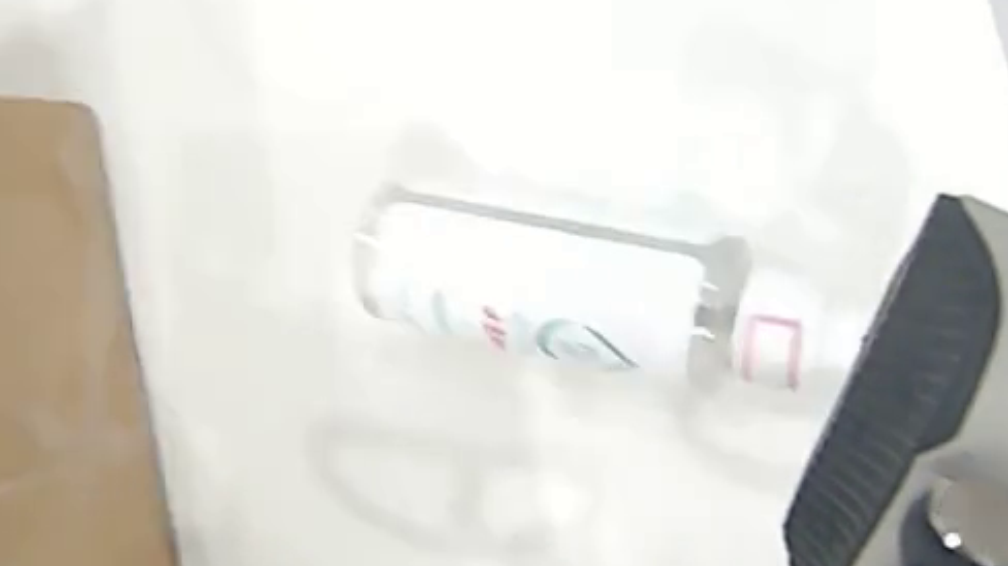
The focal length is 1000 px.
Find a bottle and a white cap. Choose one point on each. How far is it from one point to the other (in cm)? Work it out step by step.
Bottle: pixel (529, 286), depth ~ 23.2 cm
White cap: pixel (796, 348), depth ~ 21.6 cm
Difference in the image plane ~ 5.8 cm
Depth difference = 23.2 - 21.6 = 1.6 cm
Straight-line distance = sqrt(difference in the image plane**2 + depth difference**2) = sqrt(5.8**2 + 1.6**2) = 6.0 cm
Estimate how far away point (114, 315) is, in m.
0.330
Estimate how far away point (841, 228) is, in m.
0.241
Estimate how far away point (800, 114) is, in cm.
24.4
